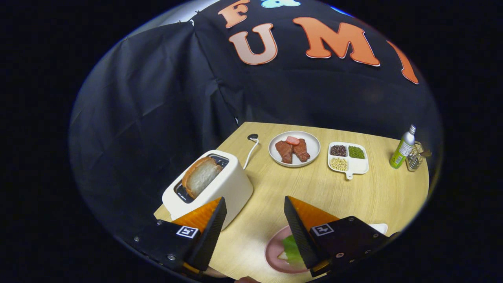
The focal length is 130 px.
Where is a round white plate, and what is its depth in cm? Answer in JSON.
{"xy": [313, 146], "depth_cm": 48.5}
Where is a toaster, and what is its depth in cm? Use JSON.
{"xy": [231, 186], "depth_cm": 27.2}
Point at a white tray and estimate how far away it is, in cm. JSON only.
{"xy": [357, 164], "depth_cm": 34.1}
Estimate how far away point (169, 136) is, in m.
0.74
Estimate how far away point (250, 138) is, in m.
0.65
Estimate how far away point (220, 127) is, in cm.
106.6
